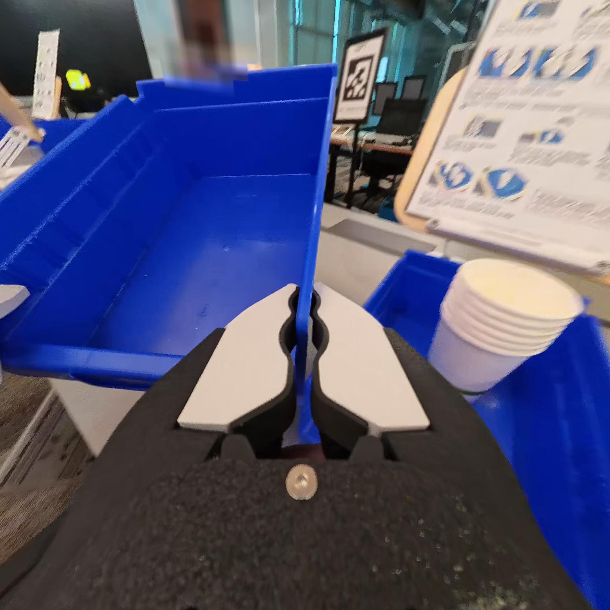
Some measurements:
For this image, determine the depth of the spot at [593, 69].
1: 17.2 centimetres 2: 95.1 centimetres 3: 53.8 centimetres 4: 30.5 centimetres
4
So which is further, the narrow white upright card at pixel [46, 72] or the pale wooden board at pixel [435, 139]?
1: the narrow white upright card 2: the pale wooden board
1
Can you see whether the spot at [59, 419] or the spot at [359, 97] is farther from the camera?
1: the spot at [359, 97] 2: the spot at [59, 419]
1
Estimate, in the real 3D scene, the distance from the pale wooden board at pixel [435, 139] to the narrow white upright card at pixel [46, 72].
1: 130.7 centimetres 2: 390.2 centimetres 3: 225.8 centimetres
3
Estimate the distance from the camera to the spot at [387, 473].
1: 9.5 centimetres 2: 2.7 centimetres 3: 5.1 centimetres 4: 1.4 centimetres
3
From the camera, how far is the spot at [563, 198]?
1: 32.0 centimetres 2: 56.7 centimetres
1
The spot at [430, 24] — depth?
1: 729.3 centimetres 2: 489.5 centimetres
2
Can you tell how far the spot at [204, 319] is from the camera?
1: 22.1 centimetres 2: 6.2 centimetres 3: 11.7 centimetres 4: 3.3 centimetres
1
